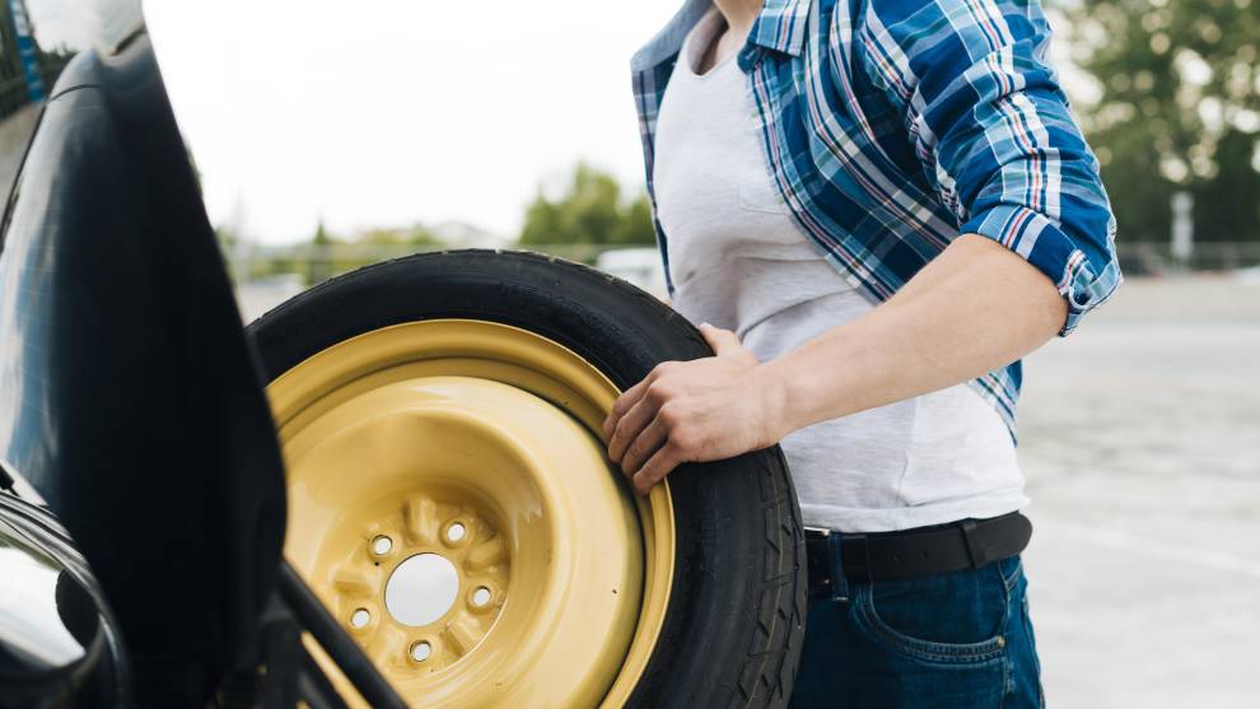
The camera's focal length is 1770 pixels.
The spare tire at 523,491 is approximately 55cm in width.
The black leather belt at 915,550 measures 4cm across.
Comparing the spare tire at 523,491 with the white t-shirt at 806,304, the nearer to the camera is the spare tire.
